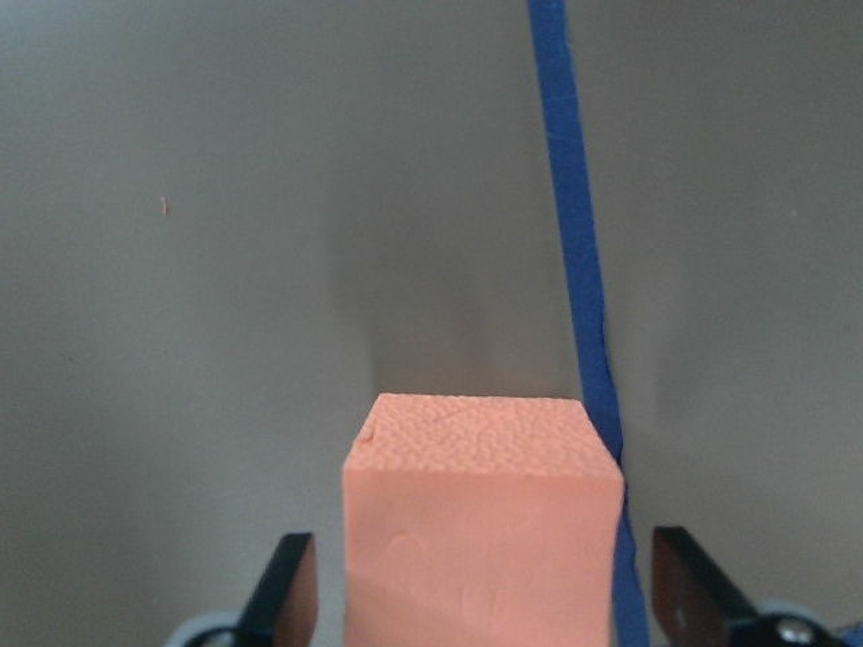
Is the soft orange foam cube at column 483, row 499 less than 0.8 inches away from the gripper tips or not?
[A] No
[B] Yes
[A] No
